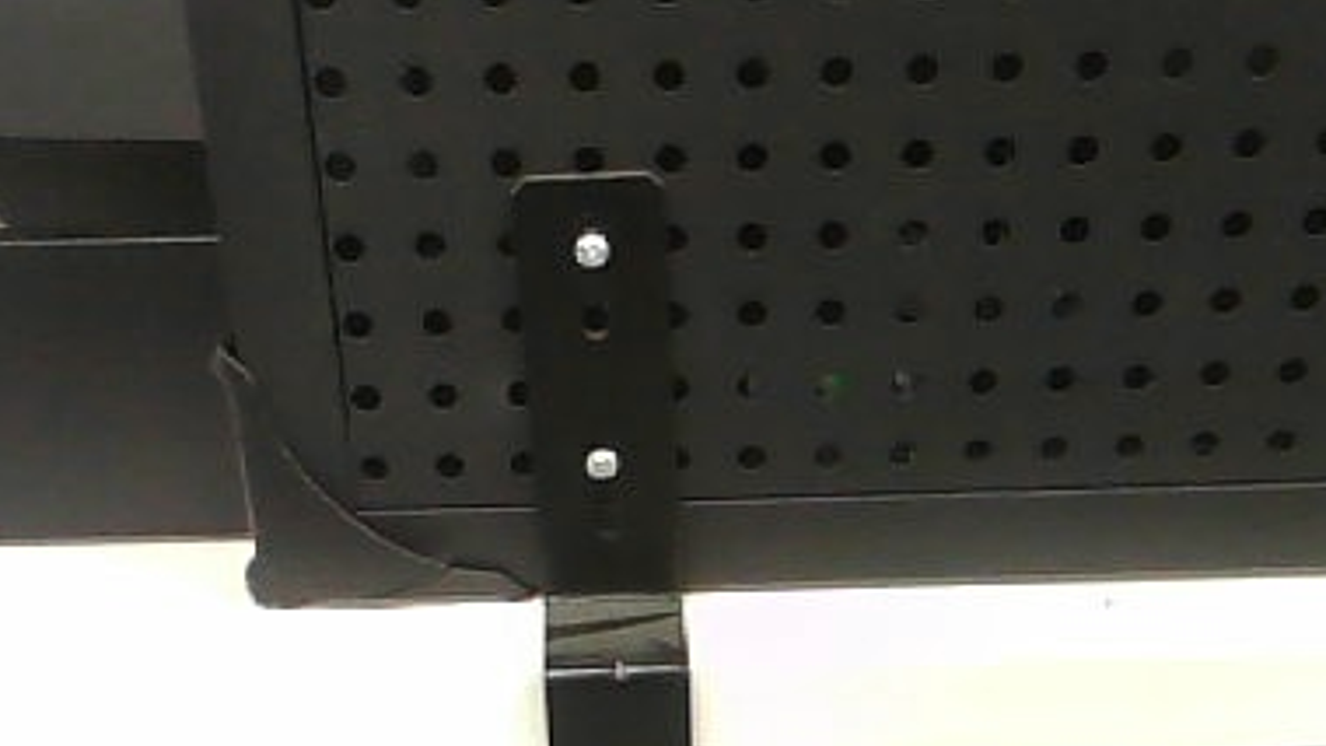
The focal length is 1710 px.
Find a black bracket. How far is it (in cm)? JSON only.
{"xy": [586, 232], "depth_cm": 33.5}
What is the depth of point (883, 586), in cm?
37.7
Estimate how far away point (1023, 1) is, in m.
0.32
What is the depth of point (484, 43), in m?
0.32
